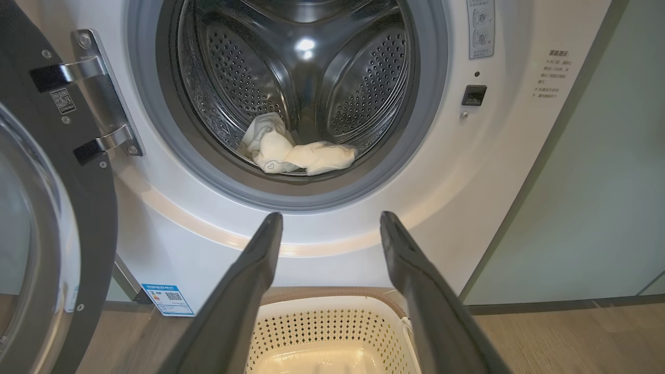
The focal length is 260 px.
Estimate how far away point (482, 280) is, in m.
0.446
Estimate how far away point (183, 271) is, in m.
0.429
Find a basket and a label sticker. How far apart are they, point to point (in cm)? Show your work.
Basket: pixel (333, 334), depth ≈ 49.5 cm
Label sticker: pixel (61, 96), depth ≈ 21.4 cm
Offset in the image plane ≈ 44.9 cm
Depth offset = 49.5 - 21.4 = 28.1 cm
Straight-line distance = √(offset in the image plane² + depth offset²) = √(44.9² + 28.1²) = 53.0 cm
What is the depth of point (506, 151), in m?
0.290
